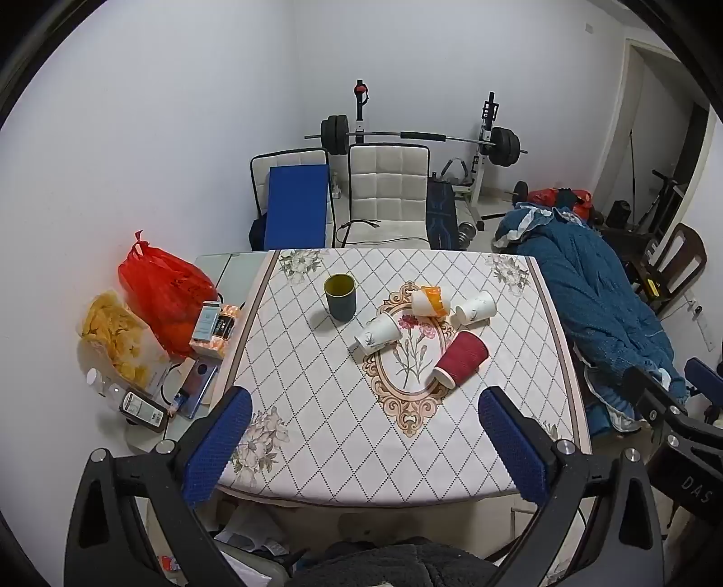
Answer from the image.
<question>To pick up the white paper cup seen at column 382, row 331, how wide is it across?
A. 3.7 cm B. 6.2 cm C. 2.2 cm</question>
<answer>B</answer>
<question>How long is the white paper cup seen at column 382, row 331 from one end to the other?
A. 67.9 cm B. 18.4 cm C. 9.5 cm D. 35.3 cm</question>
<answer>C</answer>
<question>How far off is the white diamond-pattern cloth seen at column 322, row 443 from whoever took this picture?
A. 13.8 cm B. 51.6 cm C. 26.7 cm</question>
<answer>B</answer>
<question>What's the depth of the small white cup seen at column 420, row 302 in this frame?
A. 65.7 cm B. 129.3 cm</question>
<answer>A</answer>
